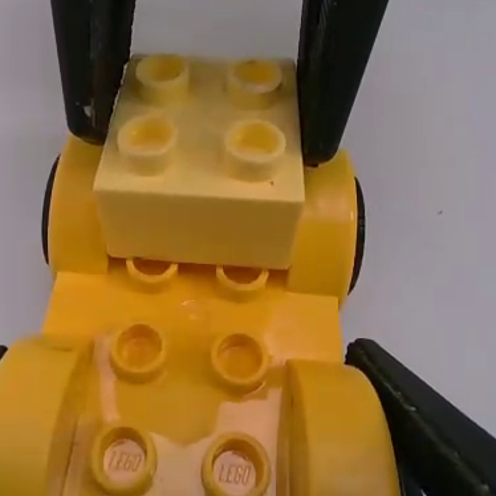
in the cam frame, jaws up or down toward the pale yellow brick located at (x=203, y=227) up
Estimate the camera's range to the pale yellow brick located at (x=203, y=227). about 8.6cm
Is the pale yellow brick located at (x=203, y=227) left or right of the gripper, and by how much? right 0.3cm
